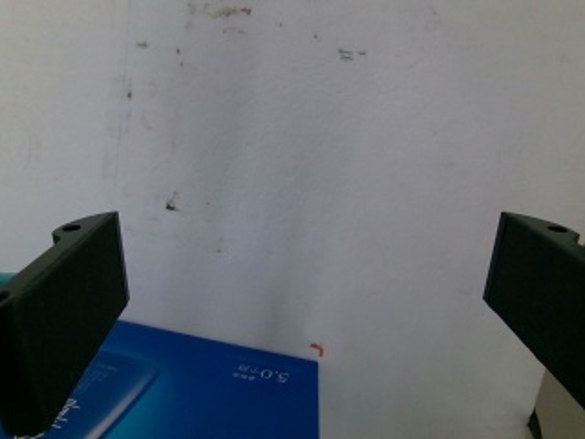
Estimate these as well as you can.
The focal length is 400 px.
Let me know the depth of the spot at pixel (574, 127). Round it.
24 cm.
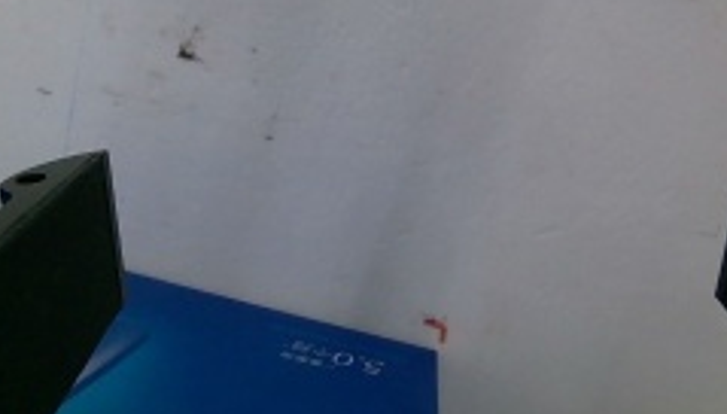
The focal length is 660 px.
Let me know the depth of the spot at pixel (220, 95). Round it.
24 cm.
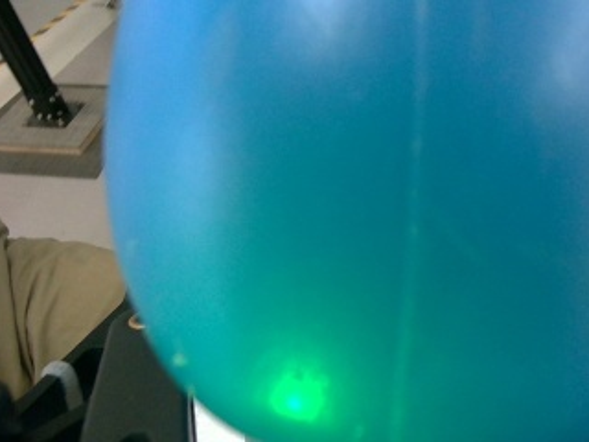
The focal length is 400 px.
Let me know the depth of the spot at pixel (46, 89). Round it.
149 cm.
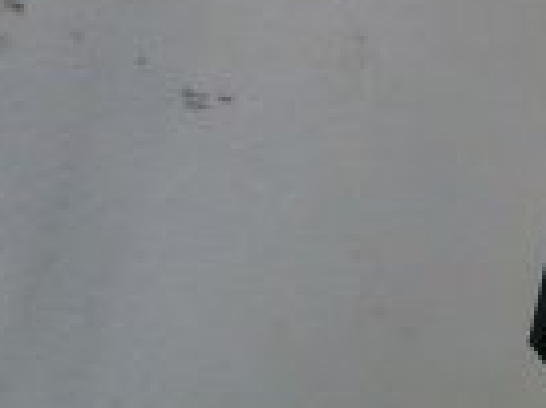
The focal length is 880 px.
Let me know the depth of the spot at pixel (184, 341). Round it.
29 cm.
